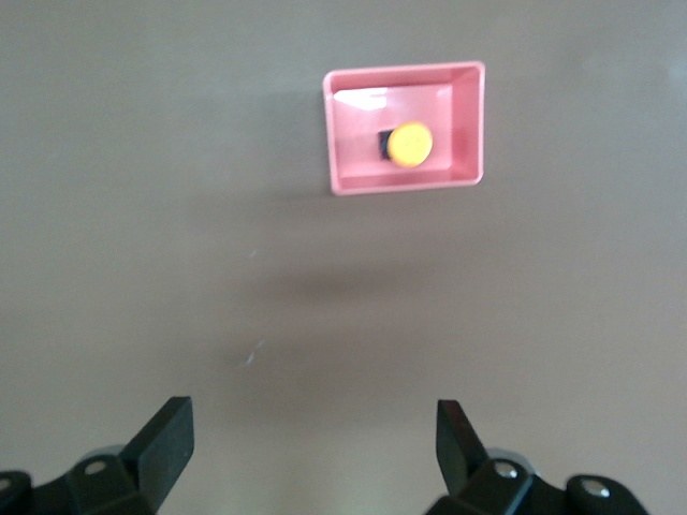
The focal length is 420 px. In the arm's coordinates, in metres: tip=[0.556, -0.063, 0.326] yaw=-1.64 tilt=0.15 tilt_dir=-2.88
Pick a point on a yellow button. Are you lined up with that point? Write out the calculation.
Yellow button: at (409, 149)
Spot straight below the gripper: (319, 238)
Gap right in the picture ~ 0.085 m
Gap up in the picture ~ 0.099 m
Picture right, in the arm's axes = (cos(yaw), sin(yaw)) = (cos(-1.64), sin(-1.64)) = (-0.069, -0.998)
Picture up, in the arm's axes = (-sin(yaw), cos(yaw)) = (0.998, -0.069)
Move = gap right * picture right + gap up * picture up = 0.085 * (-0.069, -0.998) + 0.099 * (0.998, -0.069) = (0.093, -0.092) m
Target = tip + move = (0.556, -0.063) + (0.093, -0.092) = (0.649, -0.155) m
Distance to move = sqrt(0.093**2 + (-0.092)**2) = 0.131 m
Lined up (within 0.02 m)? 0.131 >= 0.02, so no
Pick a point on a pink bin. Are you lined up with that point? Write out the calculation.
Pink bin: at (368, 101)
Spot straight below the gripper: (319, 238)
Gap right in the picture ~ 0.057 m
Gap up in the picture ~ 0.150 m
Picture right, in the arm's axes = (cos(yaw), sin(yaw)) = (cos(-1.64), sin(-1.64)) = (-0.069, -0.998)
Picture up, in the arm's axes = (-sin(yaw), cos(yaw)) = (0.998, -0.069)
Move = gap right * picture right + gap up * picture up = 0.057 * (-0.069, -0.998) + 0.150 * (0.998, -0.069) = (0.146, -0.067) m
Target = tip + move = (0.556, -0.063) + (0.146, -0.067) = (0.702, -0.130) m
Distance to move = sqrt(0.146**2 + (-0.067)**2) = 0.161 m
Lined up (within 0.02 m)? 0.161 >= 0.02, so no
